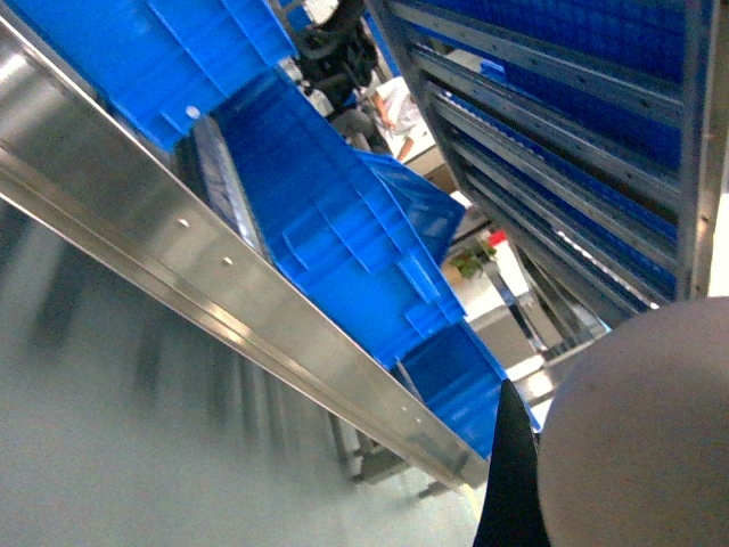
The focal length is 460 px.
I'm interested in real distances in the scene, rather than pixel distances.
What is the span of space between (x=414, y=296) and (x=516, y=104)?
16.82 inches

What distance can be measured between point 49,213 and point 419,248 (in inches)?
17.01

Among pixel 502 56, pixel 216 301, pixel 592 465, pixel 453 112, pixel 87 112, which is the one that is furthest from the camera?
pixel 453 112

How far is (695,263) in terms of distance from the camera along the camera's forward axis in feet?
2.145

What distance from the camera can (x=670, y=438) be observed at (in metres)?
0.075

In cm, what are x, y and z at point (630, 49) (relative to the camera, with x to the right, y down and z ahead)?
(29.8, -27.5, 53.4)

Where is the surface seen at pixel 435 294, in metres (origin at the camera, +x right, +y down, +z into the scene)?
(0.091, 0.015, 0.691)

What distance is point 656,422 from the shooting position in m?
0.077

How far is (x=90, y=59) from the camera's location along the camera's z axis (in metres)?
0.392

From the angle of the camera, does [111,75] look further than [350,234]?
No

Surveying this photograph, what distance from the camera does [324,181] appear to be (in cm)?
62.5

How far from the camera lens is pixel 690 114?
483 mm

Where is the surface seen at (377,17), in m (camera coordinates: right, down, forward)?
(0.005, -0.595, 1.018)

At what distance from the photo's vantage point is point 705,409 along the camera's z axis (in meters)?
0.075

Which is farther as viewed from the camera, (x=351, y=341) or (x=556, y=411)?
(x=351, y=341)

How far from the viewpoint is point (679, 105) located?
493 millimetres

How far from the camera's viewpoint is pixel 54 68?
31.6 centimetres

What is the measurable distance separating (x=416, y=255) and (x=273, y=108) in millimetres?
408

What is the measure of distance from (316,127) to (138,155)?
409 millimetres

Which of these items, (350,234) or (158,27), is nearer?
(158,27)

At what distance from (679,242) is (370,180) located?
0.445m

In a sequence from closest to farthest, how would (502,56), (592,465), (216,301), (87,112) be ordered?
1. (592,465)
2. (87,112)
3. (216,301)
4. (502,56)

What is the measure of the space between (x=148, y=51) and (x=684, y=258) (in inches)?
28.08
